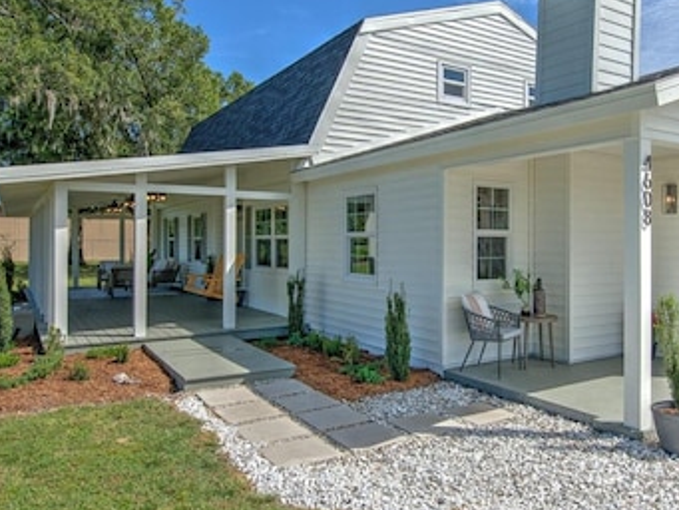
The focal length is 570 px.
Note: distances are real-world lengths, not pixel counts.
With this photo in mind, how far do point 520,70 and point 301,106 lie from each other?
16.0ft

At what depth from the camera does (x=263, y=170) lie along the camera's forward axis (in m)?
11.3

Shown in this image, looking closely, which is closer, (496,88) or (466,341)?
(466,341)

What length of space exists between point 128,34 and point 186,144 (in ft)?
14.4

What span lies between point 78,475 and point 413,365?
14.2 feet

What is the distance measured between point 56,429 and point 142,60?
19.1m

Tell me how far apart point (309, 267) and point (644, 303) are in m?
6.56

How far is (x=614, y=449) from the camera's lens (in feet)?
14.9

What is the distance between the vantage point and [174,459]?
472 cm

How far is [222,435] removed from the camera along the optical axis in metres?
5.32

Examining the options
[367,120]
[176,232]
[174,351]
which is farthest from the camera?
[176,232]

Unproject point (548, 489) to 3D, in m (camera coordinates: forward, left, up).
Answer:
(3.89, -1.48, -1.64)

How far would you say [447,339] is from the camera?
7181 mm

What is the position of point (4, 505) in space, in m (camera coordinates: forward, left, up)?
(4.02, 2.17, -1.64)

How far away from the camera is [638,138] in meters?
4.60

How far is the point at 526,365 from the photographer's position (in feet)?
23.3

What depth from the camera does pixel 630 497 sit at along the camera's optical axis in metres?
3.70

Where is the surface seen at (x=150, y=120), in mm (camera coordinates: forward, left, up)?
(21203, 6635, 4836)

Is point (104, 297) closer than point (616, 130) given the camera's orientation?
No

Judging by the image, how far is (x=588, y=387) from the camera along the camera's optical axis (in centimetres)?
606

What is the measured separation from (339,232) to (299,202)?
143 centimetres

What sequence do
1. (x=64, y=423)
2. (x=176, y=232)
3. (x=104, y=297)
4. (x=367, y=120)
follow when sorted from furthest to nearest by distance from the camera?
1. (x=176, y=232)
2. (x=104, y=297)
3. (x=367, y=120)
4. (x=64, y=423)
